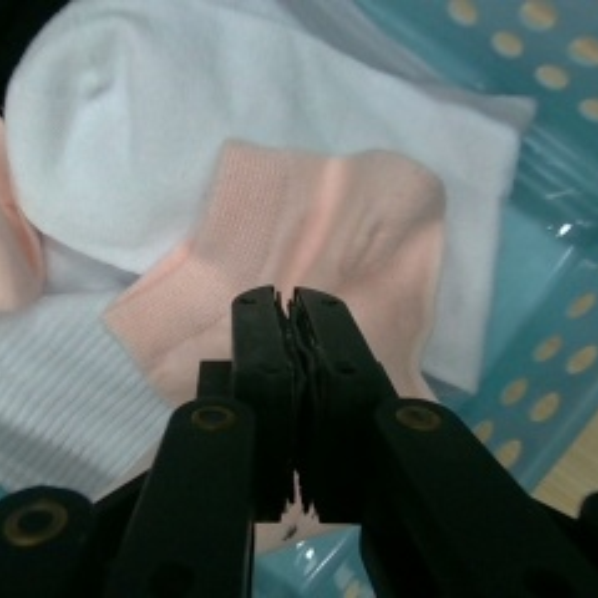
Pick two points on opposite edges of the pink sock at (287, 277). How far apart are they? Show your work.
Actual size ≈ 7.5 cm
Edges: (151, 269), (434, 287)
Size in pixels = √((434 − 151)² + (287 − 269)²) = 284 px
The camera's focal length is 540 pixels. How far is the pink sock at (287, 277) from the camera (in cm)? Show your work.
Distance from the camera = focal length × actual size / size in pixels = 540 × 7.5 / 284 = 14.3 cm
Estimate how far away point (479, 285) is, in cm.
14.5
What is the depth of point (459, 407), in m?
0.17
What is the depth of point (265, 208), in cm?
13.9
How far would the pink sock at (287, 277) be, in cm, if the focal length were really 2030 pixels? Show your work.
Distance from the camera = focal length × actual size / size in pixels = 2030 × 7.5 / 284 = 53.6 cm
